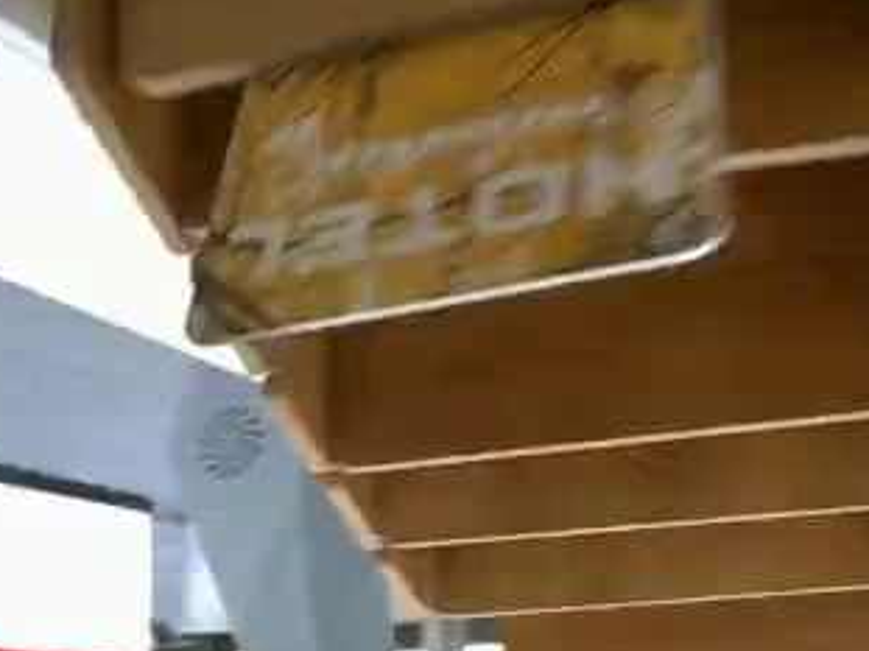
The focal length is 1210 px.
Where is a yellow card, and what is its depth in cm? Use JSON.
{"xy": [476, 163], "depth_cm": 12.0}
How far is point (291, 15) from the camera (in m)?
0.137
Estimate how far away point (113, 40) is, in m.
0.144
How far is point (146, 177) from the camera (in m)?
0.151
